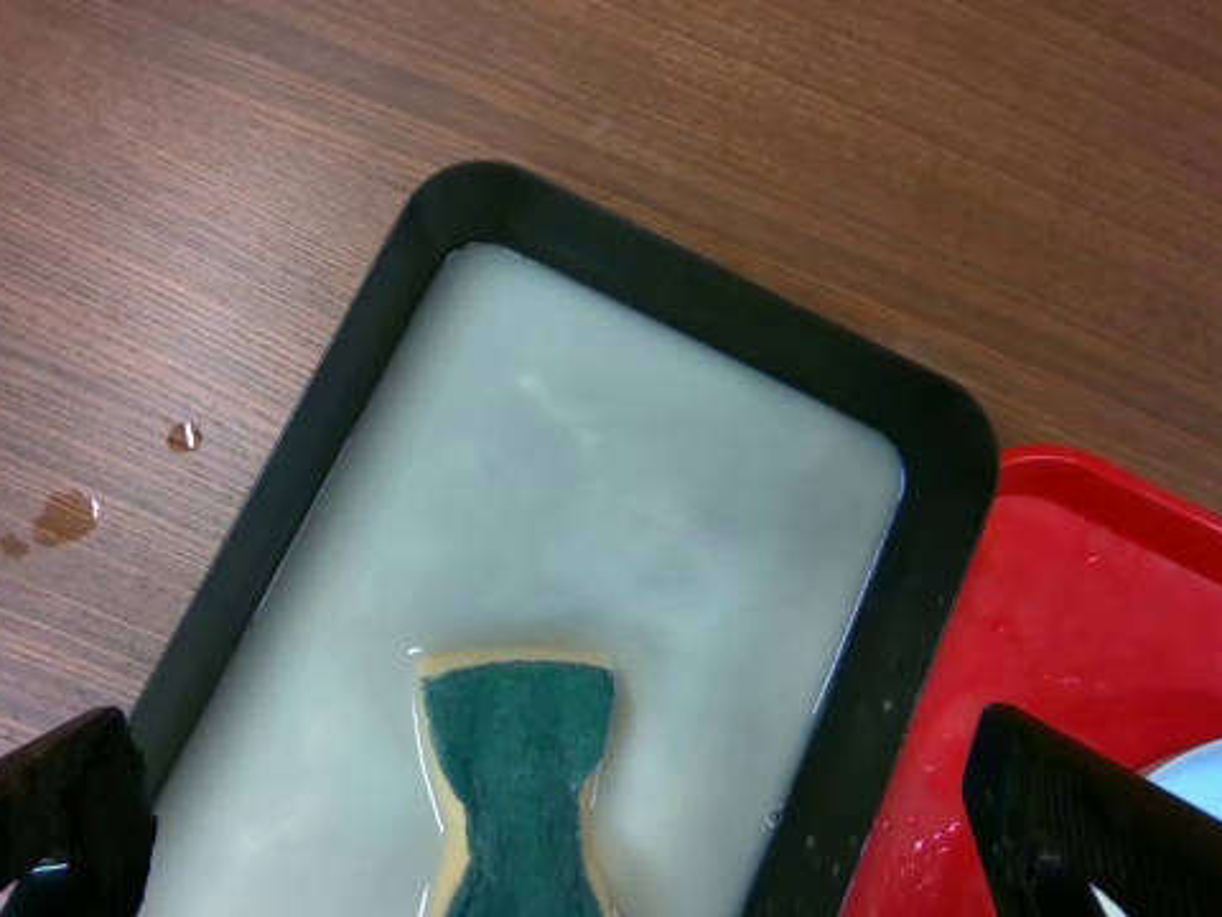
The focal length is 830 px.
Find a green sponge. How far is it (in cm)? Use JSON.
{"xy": [512, 701], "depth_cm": 22.0}
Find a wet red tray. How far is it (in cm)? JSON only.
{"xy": [1146, 625], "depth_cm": 27.3}
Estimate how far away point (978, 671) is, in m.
0.266
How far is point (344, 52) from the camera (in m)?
0.282
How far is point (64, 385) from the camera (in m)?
0.256
